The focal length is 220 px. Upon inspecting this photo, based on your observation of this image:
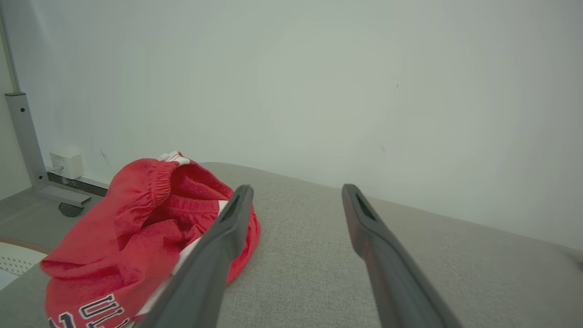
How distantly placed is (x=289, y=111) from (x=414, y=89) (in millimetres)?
321

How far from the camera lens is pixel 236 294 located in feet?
0.71

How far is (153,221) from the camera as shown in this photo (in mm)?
215

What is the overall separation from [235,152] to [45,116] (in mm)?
691

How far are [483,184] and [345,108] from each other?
1.470 feet

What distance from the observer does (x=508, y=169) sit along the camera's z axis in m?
0.59

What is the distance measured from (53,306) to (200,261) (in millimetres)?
184

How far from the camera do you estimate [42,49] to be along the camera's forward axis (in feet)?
2.13

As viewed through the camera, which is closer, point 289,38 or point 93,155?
point 289,38

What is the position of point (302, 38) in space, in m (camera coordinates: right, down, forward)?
(0.030, -0.299, 0.553)

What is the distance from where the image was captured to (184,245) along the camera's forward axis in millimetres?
223

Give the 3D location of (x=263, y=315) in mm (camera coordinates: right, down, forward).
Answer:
(-24, 144, 205)

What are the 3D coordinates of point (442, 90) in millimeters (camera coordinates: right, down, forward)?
(380, -171, 551)

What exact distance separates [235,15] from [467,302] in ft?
2.29

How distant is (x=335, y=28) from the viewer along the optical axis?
53.8 centimetres

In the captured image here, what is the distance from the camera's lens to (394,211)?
0.43m

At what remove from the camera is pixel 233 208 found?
0.297 feet

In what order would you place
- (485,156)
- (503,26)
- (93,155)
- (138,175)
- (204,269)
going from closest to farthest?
(204,269) < (138,175) < (503,26) < (485,156) < (93,155)

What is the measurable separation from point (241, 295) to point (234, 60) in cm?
55.2

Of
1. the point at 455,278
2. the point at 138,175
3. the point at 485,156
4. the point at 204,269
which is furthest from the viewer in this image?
the point at 485,156

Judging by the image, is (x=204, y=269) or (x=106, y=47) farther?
(x=106, y=47)

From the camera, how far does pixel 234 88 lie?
24.27 inches
